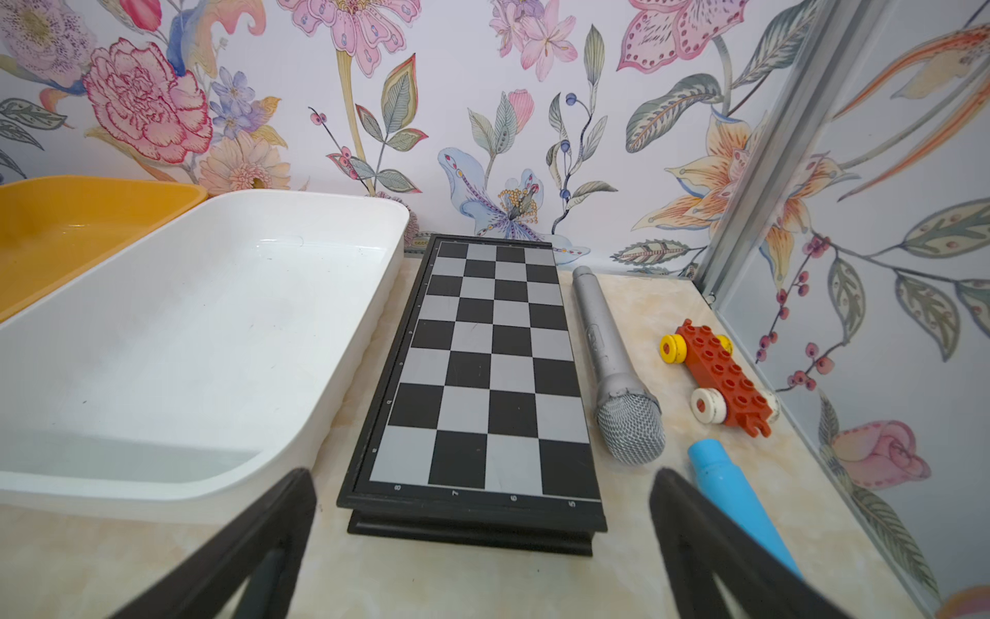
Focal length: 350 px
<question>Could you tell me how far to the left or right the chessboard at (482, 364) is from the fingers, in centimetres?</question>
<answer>0.4 cm left</answer>
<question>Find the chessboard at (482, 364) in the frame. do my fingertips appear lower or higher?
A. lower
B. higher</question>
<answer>A.</answer>
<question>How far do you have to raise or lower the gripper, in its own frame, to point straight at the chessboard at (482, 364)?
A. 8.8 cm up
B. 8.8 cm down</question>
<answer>B.</answer>
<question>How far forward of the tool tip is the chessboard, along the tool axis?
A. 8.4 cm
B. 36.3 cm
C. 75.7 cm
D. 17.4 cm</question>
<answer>D.</answer>
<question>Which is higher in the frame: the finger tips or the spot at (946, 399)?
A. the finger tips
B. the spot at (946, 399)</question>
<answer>B.</answer>
